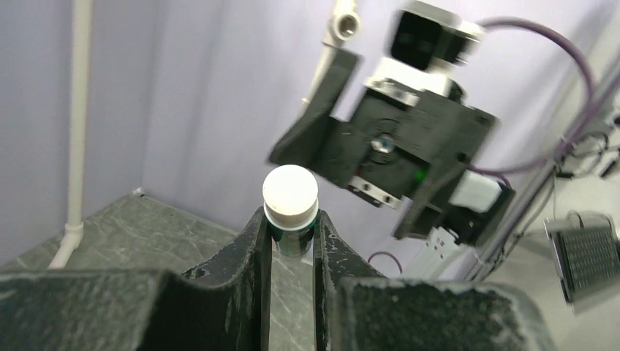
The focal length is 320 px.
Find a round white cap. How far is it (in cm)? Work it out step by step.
Location: (289, 186)
Edges: (290, 164), (290, 228)
Apparent span = 228 - 164 = 64 px
Physical span ≈ 2.2 cm
Distance from the camera = focal length · physical span / apparent span = 320 · 2.2 / 64 = 11.0 cm
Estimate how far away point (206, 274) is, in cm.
7.6
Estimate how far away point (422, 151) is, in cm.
23.9
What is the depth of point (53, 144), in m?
0.634
